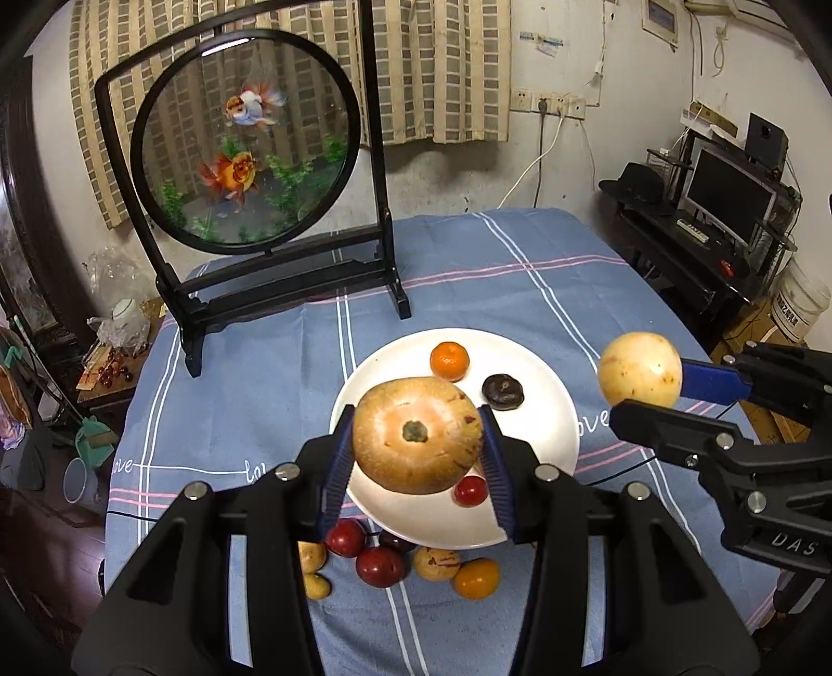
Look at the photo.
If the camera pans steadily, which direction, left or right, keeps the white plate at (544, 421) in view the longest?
right

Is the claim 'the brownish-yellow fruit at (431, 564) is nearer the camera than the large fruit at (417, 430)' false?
yes

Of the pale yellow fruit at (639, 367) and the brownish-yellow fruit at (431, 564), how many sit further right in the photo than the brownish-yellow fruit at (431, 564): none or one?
one

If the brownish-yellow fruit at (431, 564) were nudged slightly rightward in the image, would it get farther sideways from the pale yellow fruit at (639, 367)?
no

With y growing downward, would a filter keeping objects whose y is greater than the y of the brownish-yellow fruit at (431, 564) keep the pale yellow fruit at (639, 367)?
no

